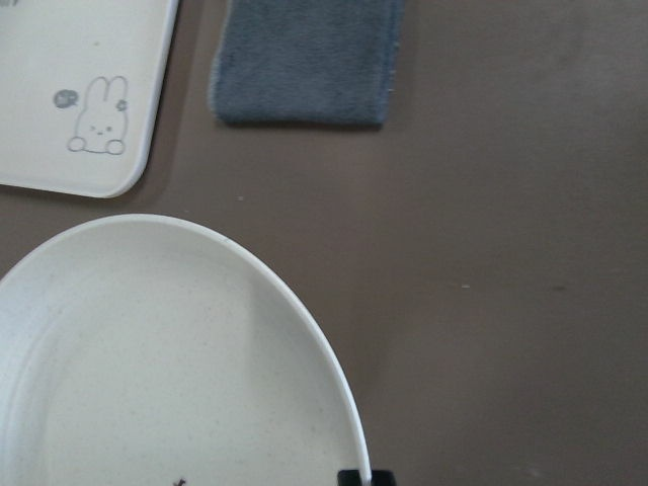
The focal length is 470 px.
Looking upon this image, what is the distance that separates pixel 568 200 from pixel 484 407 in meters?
0.12

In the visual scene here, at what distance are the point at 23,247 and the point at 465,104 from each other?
1.174 feet

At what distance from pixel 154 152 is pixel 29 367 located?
185mm

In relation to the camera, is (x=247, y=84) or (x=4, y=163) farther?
(x=4, y=163)

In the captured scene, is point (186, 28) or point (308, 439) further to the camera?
point (186, 28)

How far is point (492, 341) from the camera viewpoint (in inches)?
9.78

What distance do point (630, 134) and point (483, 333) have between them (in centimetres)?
12.7

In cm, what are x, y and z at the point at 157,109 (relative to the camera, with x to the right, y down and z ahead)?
(-12.7, -10.0, 35.4)

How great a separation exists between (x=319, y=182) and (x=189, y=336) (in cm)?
14.0

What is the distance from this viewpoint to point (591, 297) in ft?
0.77

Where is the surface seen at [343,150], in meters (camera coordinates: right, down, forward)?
(0.012, -0.057, 0.295)

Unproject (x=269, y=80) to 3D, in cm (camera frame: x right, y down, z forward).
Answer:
(-3.6, -10.6, 30.8)

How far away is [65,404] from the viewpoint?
0.21 m

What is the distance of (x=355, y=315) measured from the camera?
0.28 meters

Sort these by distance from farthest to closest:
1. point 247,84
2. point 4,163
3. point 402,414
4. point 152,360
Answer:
point 4,163
point 247,84
point 402,414
point 152,360

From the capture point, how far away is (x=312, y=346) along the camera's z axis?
0.18 metres

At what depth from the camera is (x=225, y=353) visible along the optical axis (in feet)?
0.61

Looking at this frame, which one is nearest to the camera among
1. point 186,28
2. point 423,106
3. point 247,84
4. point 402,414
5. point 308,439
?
point 308,439

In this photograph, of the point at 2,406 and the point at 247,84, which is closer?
the point at 2,406

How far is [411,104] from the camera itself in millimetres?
283

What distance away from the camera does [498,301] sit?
250mm

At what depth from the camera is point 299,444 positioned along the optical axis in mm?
177

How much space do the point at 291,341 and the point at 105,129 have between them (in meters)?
0.28
